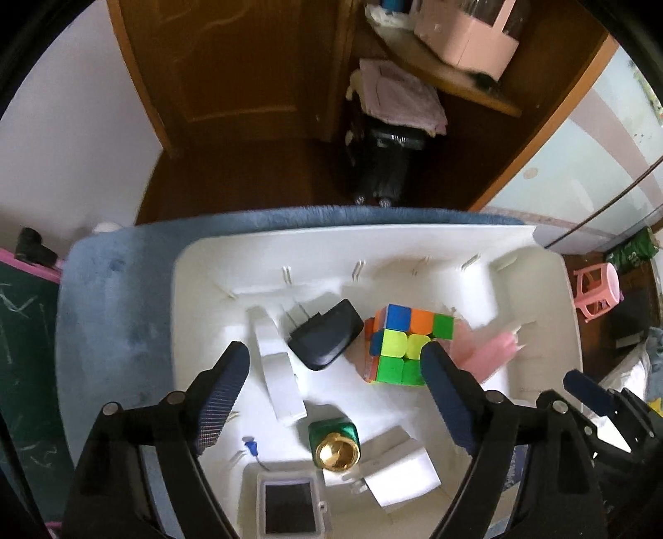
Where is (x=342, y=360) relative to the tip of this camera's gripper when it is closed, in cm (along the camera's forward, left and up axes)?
(7.8, -0.9, -3.5)

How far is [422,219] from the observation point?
0.258 meters

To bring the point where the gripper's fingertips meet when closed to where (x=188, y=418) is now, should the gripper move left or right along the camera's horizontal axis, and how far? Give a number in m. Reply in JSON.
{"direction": "left", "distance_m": 0.045}

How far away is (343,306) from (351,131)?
90.1cm

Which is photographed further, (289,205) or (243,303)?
(289,205)

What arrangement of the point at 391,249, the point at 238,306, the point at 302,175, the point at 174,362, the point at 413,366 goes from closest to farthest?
1. the point at 174,362
2. the point at 413,366
3. the point at 391,249
4. the point at 238,306
5. the point at 302,175

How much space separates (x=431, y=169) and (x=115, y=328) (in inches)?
37.96

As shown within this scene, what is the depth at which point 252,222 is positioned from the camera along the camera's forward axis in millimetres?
239

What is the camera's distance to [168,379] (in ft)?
0.604

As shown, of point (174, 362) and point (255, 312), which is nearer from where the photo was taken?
point (174, 362)

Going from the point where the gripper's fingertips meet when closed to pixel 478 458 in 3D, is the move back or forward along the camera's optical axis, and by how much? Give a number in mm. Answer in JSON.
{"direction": "back", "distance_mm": 85}

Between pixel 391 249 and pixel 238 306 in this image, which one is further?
pixel 238 306

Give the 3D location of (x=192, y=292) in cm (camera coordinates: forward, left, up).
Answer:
(14.4, 8.9, -1.0)

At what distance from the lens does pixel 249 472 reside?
0.544 feet

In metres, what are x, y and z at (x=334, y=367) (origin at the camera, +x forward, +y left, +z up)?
(0.206, -0.002, -0.076)

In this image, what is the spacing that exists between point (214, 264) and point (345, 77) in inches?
39.45

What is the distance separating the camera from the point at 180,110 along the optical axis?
807mm

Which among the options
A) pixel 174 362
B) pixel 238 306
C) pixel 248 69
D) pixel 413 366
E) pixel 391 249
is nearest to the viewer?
pixel 174 362

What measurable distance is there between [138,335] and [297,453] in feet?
0.609

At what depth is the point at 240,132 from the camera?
1026mm

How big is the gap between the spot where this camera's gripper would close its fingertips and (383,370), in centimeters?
5.0

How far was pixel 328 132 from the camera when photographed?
1.072 meters

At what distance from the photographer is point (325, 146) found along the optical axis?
44.29 inches

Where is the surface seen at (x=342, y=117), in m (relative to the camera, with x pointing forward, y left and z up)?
(0.973, -0.047, 0.712)

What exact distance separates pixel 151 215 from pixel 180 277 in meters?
1.104

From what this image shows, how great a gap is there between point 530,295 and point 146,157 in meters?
1.361

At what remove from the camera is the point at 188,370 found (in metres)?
0.125
